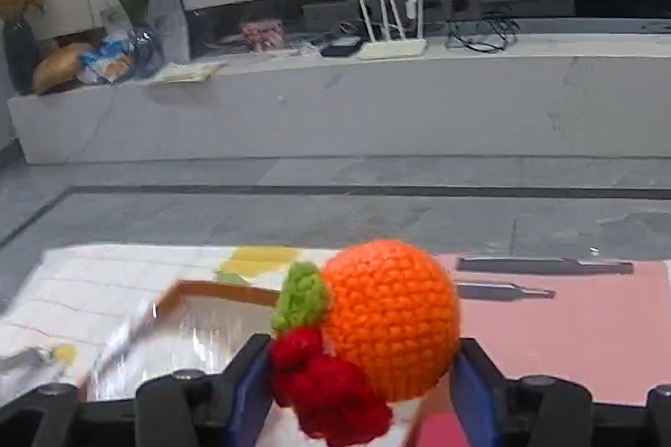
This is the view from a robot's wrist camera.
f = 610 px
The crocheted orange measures 1.1 inches across.
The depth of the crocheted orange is 4.6 inches.
